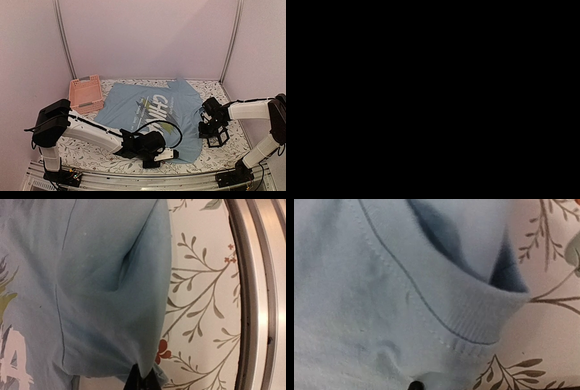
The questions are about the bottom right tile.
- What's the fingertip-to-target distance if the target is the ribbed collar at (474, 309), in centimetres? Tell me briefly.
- I estimate 4.6 cm.
